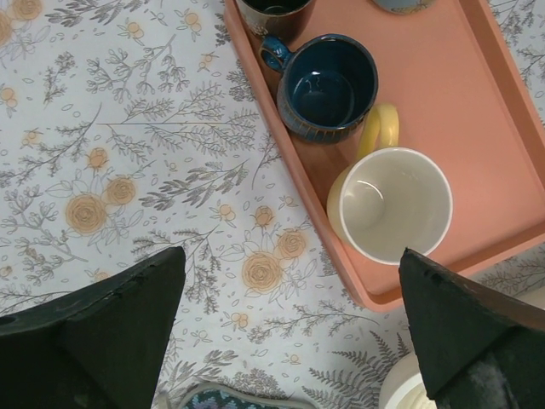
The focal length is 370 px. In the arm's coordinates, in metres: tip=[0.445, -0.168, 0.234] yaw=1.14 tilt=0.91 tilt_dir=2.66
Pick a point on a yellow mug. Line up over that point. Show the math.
Yellow mug: at (389, 208)
Where the gripper would land: (278, 235)
Gap right in the image ~ 0.102 m
Gap up in the image ~ 0.026 m
Image right, in the arm's axes = (cos(yaw), sin(yaw)) = (cos(1.14), sin(1.14)) = (0.418, 0.909)
Image up, in the arm's axes = (-sin(yaw), cos(yaw)) = (-0.909, 0.418)
Move = gap right * image right + gap up * image up = 0.102 * (0.418, 0.909) + 0.026 * (-0.909, 0.418) = (0.019, 0.104) m
New position = tip + move = (0.445, -0.168) + (0.019, 0.104) = (0.464, -0.064) m
Length of the move = sqrt(0.019**2 + 0.104**2) = 0.106 m
Lined up already (within 0.02 m)? 0.106 >= 0.02, so no
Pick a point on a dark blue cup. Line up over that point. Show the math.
Dark blue cup: at (329, 81)
Where the gripper would land: (278, 235)
Gap right in the image ~ 0.046 m
Gap up in the image ~ 0.148 m
Image right, in the arm's axes = (cos(yaw), sin(yaw)) = (cos(1.14), sin(1.14)) = (0.418, 0.909)
Image up, in the arm's axes = (-sin(yaw), cos(yaw)) = (-0.909, 0.418)
Move = gap right * image right + gap up * image up = 0.046 * (0.418, 0.909) + 0.148 * (-0.909, 0.418) = (-0.115, 0.104) m
New position = tip + move = (0.445, -0.168) + (-0.115, 0.104) = (0.330, -0.064) m
Length of the move = sqrt((-0.115)**2 + 0.104**2) = 0.155 m
Lined up already (within 0.02 m)? 0.155 >= 0.02, so no
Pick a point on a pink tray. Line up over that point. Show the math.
Pink tray: at (450, 80)
Where the gripper would land: (278, 235)
Gap right in the image ~ 0.168 m
Gap up in the image ~ 0.153 m
Image right, in the arm's axes = (cos(yaw), sin(yaw)) = (cos(1.14), sin(1.14)) = (0.418, 0.909)
Image up, in the arm's axes = (-sin(yaw), cos(yaw)) = (-0.909, 0.418)
Move = gap right * image right + gap up * image up = 0.168 * (0.418, 0.909) + 0.153 * (-0.909, 0.418) = (-0.069, 0.217) m
New position = tip + move = (0.445, -0.168) + (-0.069, 0.217) = (0.376, 0.049) m
Length of the move = sqrt((-0.069)**2 + 0.217**2) = 0.228 m
Lined up already (within 0.02 m)? 0.228 >= 0.02, so no
